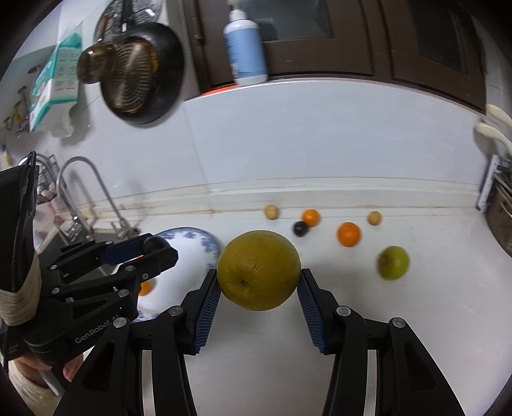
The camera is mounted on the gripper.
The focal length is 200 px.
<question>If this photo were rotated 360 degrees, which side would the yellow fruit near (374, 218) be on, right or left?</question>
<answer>right</answer>
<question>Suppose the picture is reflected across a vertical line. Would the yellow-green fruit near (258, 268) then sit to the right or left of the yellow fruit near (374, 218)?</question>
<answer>right</answer>
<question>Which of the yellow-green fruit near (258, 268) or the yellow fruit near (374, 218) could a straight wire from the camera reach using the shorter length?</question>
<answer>the yellow-green fruit</answer>
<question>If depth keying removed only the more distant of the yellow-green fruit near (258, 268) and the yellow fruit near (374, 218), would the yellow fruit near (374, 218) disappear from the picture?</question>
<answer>yes</answer>
